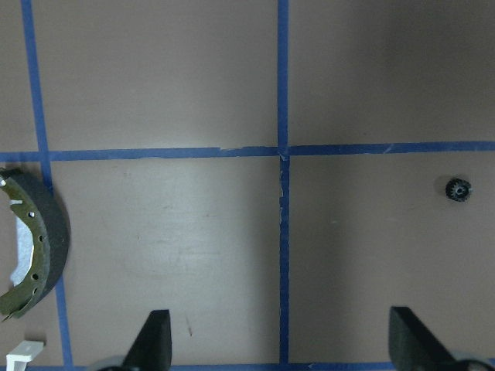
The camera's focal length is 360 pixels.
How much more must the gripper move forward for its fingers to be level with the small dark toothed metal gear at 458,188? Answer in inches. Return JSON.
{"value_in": 8.0}
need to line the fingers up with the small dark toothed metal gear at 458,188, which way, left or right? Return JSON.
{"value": "right"}
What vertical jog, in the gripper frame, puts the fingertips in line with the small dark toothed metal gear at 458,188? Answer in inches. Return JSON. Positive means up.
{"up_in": 1.3}
